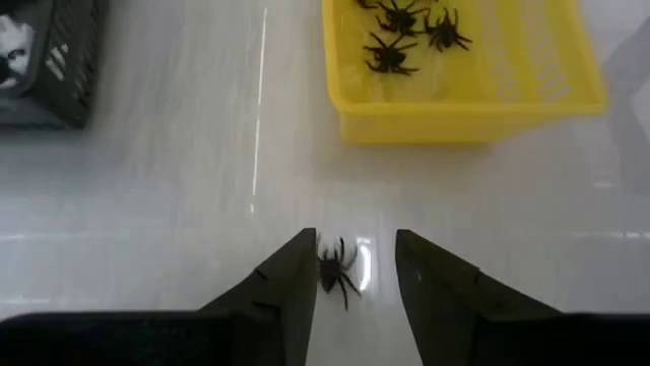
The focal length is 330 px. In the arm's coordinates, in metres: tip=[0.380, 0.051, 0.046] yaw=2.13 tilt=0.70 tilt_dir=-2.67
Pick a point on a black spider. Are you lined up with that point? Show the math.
Black spider: at (332, 267)
Spot straight below the gripper: (341, 263)
Gap right in the picture ~ -0.004 m
Gap up in the picture ~ -0.002 m
Picture right, in the arm's axes = (cos(yaw), sin(yaw)) = (cos(2.13), sin(2.13)) = (-0.531, 0.848)
Picture up, in the arm's axes = (-sin(yaw), cos(yaw)) = (-0.848, -0.531)
Move = gap right * picture right + gap up * picture up = -0.004 * (-0.531, 0.848) + (-0.002) * (-0.848, -0.531) = (0.004, -0.002) m
Goal = tip + move = (0.380, 0.051) + (0.004, -0.002) = (0.384, 0.049) m
Length of the move = sqrt(0.004**2 + (-0.002)**2) = 0.004 m
Lined up (within 0.02 m)? 0.004 < 0.02, so yes
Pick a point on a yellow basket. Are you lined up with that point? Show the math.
Yellow basket: at (481, 93)
Spot straight below the gripper: (341, 263)
Gap right in the picture ~ 0.082 m
Gap up in the picture ~ 0.096 m
Picture right, in the arm's axes = (cos(yaw), sin(yaw)) = (cos(2.13), sin(2.13)) = (-0.531, 0.848)
Picture up, in the arm's axes = (-sin(yaw), cos(yaw)) = (-0.848, -0.531)
Move = gap right * picture right + gap up * picture up = 0.082 * (-0.531, 0.848) + 0.096 * (-0.848, -0.531) = (-0.125, 0.019) m
Goal = tip + move = (0.380, 0.051) + (-0.125, 0.019) = (0.255, 0.070) m
Length of the move = sqrt((-0.125)**2 + 0.019**2) = 0.126 m
Lined up (within 0.02 m)? 0.126 >= 0.02, so no
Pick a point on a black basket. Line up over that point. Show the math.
Black basket: at (46, 103)
Spot straight below the gripper: (341, 263)
Gap right in the picture ~ -0.121 m
Gap up in the picture ~ 0.056 m
Picture right, in the arm's axes = (cos(yaw), sin(yaw)) = (cos(2.13), sin(2.13)) = (-0.531, 0.848)
Picture up, in the arm's axes = (-sin(yaw), cos(yaw)) = (-0.848, -0.531)
Move = gap right * picture right + gap up * picture up = -0.121 * (-0.531, 0.848) + 0.056 * (-0.848, -0.531) = (0.017, -0.132) m
Goal = tip + move = (0.380, 0.051) + (0.017, -0.132) = (0.397, -0.081) m
Length of the move = sqrt(0.017**2 + (-0.132)**2) = 0.133 m
Lined up already (within 0.02 m)? 0.133 >= 0.02, so no
